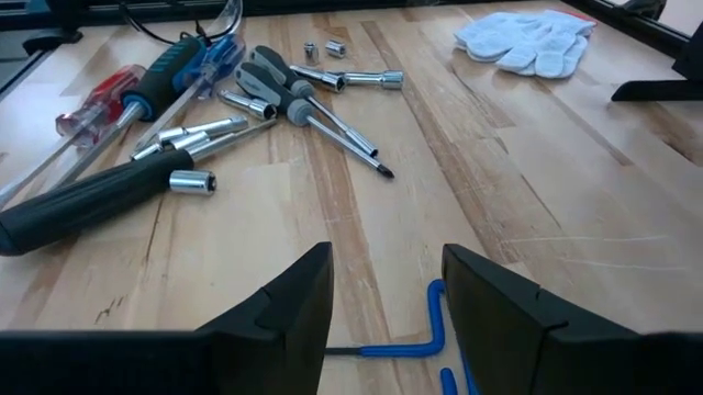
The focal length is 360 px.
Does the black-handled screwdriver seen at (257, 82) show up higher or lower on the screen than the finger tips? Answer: The black-handled screwdriver seen at (257, 82) is higher in the picture.
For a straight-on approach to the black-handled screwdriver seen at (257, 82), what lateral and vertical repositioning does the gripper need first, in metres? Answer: Move 0.101 m to the left and 0.041 m up.
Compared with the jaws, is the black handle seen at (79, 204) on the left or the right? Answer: Pretty sure it's left.
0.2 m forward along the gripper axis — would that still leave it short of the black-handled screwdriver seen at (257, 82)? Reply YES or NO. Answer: YES
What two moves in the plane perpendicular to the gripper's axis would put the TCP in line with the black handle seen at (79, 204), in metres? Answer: The alignment correction needed for the black handle seen at (79, 204) in gripper coordinates is 0.178 m to the left and 0.023 m down.
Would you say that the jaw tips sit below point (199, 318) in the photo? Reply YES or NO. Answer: NO.
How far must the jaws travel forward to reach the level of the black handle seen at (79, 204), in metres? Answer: 0.102 m forward.
